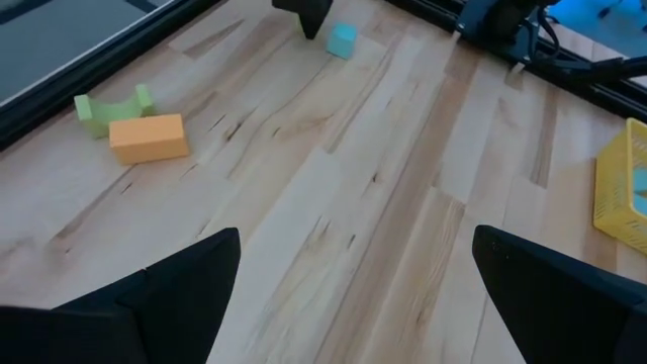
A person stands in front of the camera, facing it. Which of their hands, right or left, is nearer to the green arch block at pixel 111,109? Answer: right
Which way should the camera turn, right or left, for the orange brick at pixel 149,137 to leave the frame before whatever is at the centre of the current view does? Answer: right
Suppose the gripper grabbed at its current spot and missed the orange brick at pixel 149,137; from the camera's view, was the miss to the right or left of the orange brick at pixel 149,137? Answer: right
